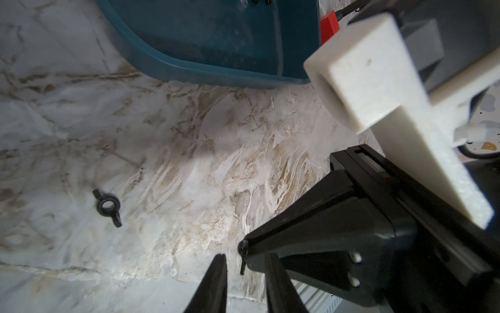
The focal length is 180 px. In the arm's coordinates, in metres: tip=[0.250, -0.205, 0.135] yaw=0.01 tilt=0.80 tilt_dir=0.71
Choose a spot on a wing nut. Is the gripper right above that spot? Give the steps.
Wing nut: at (108, 207)
Where the gripper would land: (177, 213)
Error right in the picture: about -0.059 m
Error up in the picture: about 0.015 m
Picture right, in the arm's axes = (cos(yaw), sin(yaw)) = (cos(0.01), sin(0.01)) = (1.000, 0.010)
Picture up, in the arm's axes = (-sin(yaw), cos(yaw)) = (-0.010, 1.000)
Move = error right * picture right + error up * picture up = -0.059 * (1.000, 0.010) + 0.015 * (-0.010, 1.000) = (-0.059, 0.014) m
Target = tip + move = (0.250, -0.205) + (-0.059, 0.014) = (0.191, -0.191) m
Length of the move = sqrt((-0.059)^2 + 0.014^2) = 0.061 m
Lined up (within 0.02 m)? 0.061 >= 0.02, so no
